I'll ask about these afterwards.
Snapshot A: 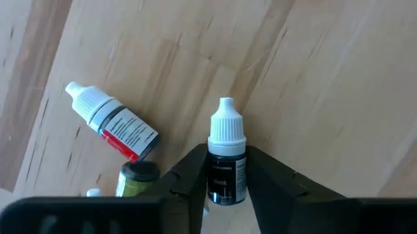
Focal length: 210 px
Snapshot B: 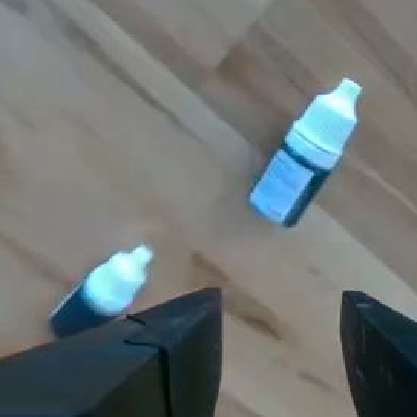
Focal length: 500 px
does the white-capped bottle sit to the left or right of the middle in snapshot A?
left
